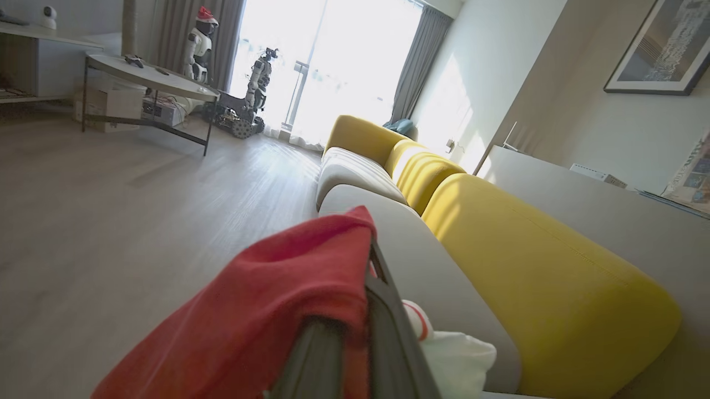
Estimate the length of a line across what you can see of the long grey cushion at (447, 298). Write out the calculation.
Physical span: about 112.2 cm
Edge pixels: (340, 185), (520, 374)
Span in pixels = sqrt((520 - 340)^2 + (374 - 185)^2) = 261 px
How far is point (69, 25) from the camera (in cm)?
195.3
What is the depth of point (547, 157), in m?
1.736
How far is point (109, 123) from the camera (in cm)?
191.0
